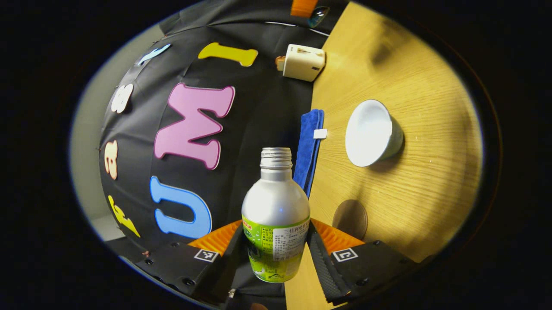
Calculate the distance from the round brown coaster near x=350, y=218 to the surface at x=218, y=201. Reply in plain English.

About 42.4 centimetres.

How far is the surface at x=331, y=112 from me, looking through this camera? Reply in plain English.

I'd estimate 38.0 centimetres.

What's the camera depth reading for the surface at x=298, y=196? Reply in plain English.

Maybe 10.7 centimetres.

Estimate the true distance between the surface at x=331, y=112 and the surface at x=206, y=166. Reply in plain English.

roughly 45.7 centimetres

